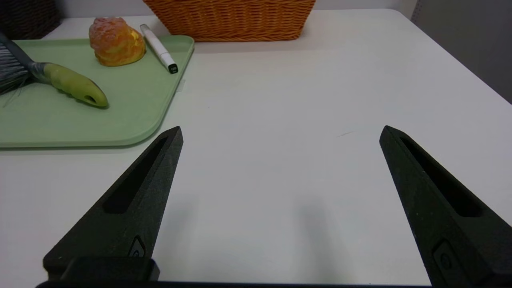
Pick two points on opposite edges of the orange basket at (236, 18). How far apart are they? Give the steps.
True span ≈ 23.6 cm
Edge pixels: (160, 20), (306, 20)
Span in pixels = 306 - 160 = 146 px
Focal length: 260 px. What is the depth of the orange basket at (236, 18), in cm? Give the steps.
Distance = focal length * true span / span in pixels = 260 * 23.6 / 146 = 42.0 cm
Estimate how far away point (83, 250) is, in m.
0.061
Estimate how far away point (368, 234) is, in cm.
19.2
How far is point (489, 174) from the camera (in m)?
0.226
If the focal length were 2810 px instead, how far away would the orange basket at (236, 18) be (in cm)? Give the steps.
Distance = focal length * true span / span in pixels = 2810 * 23.6 / 146 = 454.2 cm
